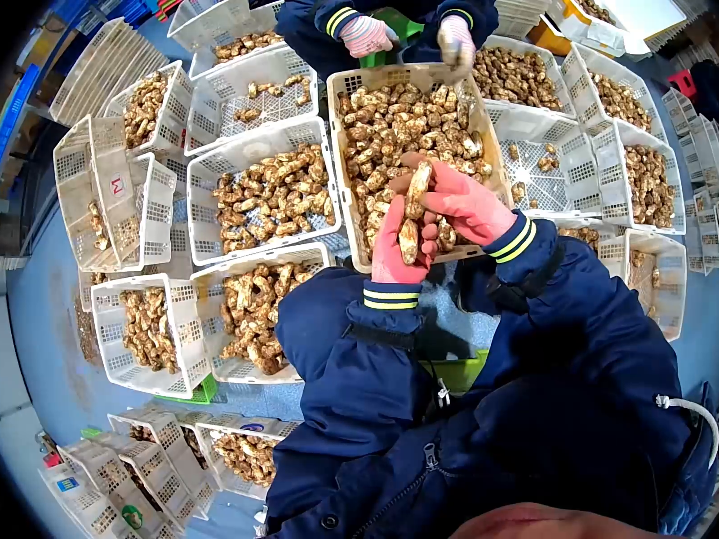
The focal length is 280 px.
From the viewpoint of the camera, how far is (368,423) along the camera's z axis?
0.295m

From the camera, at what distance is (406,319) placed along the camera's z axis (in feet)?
1.057

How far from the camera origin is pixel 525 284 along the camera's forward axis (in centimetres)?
31.7

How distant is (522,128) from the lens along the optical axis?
73.0 centimetres

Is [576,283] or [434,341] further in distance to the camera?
[434,341]

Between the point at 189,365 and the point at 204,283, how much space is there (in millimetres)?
263

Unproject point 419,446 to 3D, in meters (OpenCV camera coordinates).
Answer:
(0.053, 0.164, 0.212)

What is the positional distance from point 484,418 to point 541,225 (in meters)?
0.238

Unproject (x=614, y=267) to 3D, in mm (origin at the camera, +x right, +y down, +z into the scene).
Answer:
(748, -7, 557)

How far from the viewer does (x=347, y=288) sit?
0.400 meters

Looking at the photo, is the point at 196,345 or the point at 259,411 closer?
the point at 196,345

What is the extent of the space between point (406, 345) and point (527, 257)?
187 millimetres

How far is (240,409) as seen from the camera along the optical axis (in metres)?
0.870

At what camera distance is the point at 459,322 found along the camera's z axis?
2.746ft

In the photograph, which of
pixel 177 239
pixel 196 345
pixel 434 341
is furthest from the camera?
pixel 434 341

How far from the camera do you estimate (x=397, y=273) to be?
335mm

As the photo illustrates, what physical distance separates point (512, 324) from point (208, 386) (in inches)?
38.17

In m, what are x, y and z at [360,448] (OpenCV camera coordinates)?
(-0.002, 0.205, 0.269)

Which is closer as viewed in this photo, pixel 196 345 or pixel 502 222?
pixel 502 222

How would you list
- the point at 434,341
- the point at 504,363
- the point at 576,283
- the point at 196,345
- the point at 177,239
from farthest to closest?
the point at 434,341 > the point at 177,239 > the point at 196,345 > the point at 504,363 > the point at 576,283

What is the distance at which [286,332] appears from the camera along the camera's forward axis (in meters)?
0.382

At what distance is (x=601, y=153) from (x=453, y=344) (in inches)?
36.67

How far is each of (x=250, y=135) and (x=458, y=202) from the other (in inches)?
27.40
